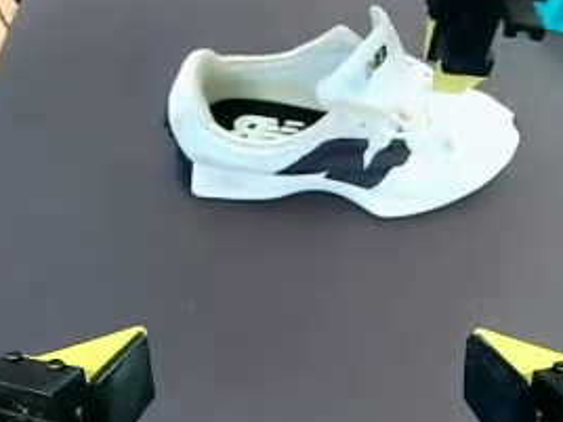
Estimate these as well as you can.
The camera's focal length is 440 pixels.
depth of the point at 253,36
~0.428 m.
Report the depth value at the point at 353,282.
~0.348 m.
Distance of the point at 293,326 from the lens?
~0.336 m.
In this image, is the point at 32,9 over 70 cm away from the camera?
No.
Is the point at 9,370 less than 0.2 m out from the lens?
Yes.
